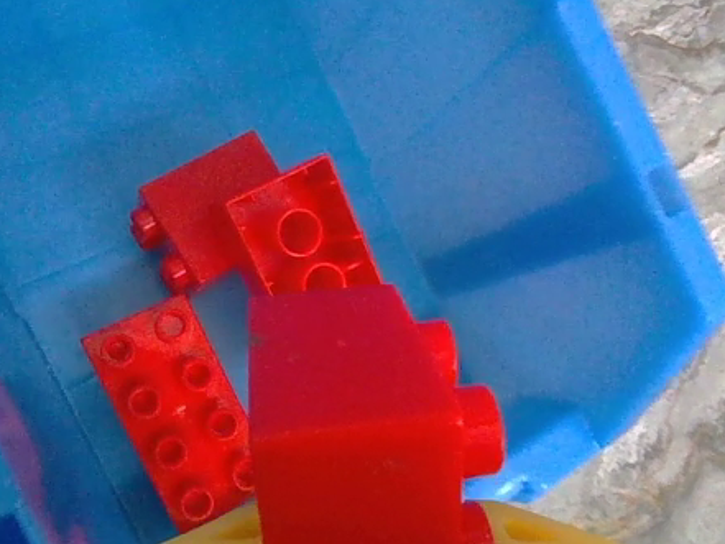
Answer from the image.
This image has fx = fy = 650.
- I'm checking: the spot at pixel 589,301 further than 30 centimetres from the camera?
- No.
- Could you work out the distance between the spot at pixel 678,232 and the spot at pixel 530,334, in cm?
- 6.6 centimetres.
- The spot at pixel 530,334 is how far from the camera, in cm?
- 19.7 centimetres.
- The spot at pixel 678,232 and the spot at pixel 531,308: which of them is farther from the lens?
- The spot at pixel 531,308.
